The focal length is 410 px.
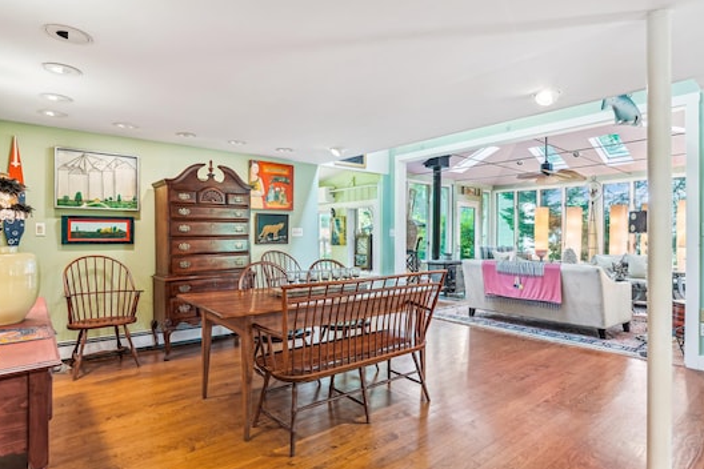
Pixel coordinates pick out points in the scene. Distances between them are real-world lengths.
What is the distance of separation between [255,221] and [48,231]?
1.95m

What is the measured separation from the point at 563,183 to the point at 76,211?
910cm

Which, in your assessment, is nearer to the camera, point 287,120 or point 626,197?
point 287,120

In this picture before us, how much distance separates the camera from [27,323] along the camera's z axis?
5.60 feet

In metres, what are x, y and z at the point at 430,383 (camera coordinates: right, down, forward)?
(0.62, 1.17, 3.18)

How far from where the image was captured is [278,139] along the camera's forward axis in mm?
4175

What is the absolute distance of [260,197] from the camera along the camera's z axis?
16.7 feet

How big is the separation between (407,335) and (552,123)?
3.14 m

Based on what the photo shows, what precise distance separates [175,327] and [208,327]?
4.38 feet

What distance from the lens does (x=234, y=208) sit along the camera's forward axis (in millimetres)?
4396

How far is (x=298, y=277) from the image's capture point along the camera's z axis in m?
3.20

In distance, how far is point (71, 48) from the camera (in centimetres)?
219

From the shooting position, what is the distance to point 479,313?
19.4 feet

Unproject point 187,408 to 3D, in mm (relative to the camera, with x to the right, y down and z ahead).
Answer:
(-1091, 1162, 2803)

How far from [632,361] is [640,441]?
66.3 inches

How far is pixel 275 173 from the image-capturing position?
5.22 meters

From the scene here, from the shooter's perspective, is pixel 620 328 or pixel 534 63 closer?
pixel 534 63

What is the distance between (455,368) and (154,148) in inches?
146

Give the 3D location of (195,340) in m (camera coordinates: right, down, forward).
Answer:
(-1.71, 1.16, 4.61)

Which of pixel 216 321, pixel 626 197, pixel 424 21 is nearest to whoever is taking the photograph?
pixel 424 21

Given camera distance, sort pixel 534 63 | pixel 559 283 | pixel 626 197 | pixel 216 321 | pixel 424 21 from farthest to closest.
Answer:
pixel 626 197, pixel 559 283, pixel 216 321, pixel 534 63, pixel 424 21

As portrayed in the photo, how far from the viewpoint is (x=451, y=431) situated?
238cm

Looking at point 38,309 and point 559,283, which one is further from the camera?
point 559,283
